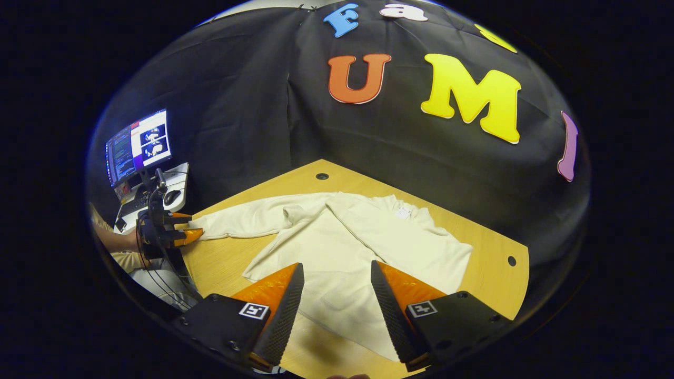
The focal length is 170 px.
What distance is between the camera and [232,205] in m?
0.52

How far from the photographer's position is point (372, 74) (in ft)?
1.59

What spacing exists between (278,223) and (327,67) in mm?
761

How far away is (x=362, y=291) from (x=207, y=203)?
45.50 inches

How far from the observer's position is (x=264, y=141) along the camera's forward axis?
845 mm

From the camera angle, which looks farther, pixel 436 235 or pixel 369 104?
pixel 369 104

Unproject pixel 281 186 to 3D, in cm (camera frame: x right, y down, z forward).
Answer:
(-22.5, -3.6, 64.9)

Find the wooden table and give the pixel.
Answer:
(489,237)

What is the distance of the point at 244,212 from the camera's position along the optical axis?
0.49 metres

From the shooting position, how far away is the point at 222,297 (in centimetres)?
6.5

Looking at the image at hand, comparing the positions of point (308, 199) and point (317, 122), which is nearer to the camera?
point (308, 199)

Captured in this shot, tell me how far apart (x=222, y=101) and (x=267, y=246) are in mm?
926

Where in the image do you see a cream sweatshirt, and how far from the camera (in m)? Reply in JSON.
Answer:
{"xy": [342, 247], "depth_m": 0.391}

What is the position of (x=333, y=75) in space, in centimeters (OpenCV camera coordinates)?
(-2.0, -59.5, 56.7)

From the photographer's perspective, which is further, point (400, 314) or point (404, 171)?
point (404, 171)

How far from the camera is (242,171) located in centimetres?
90.5

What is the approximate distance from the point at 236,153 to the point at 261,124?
0.25 meters

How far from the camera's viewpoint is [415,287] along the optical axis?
9.2 cm

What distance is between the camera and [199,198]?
86.1 centimetres
